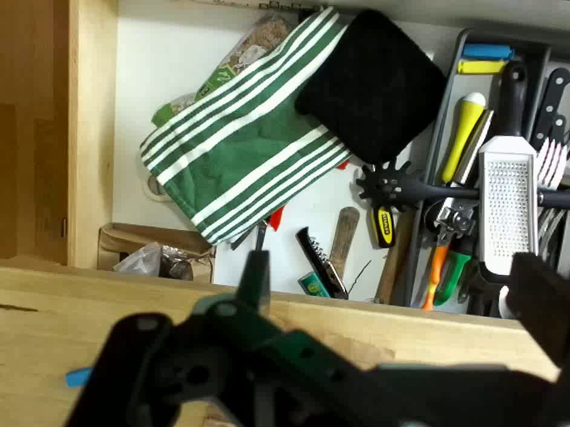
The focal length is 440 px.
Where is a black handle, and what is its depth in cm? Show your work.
Position in the image: (514, 73)
Endpoints: (506, 135), (516, 61)
Size in the image = sqrt((516 - 506)^2 + (135 - 61)^2) = 75 px
True size: about 8.8 cm
Depth = focal length * true size / size in the image = 440 * 8.8 / 75 = 51.6 cm
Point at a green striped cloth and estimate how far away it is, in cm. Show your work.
Position in the image: (236, 153)
Endpoints: (233, 78), (310, 183)
Size in the image = sqrt((310 - 233)^2 + (183 - 78)^2) = 130 px
True size: about 15.9 cm
Depth = focal length * true size / size in the image = 440 * 15.9 / 130 = 53.8 cm
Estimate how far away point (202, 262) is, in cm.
59.0
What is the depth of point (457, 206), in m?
0.558
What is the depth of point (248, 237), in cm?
61.0
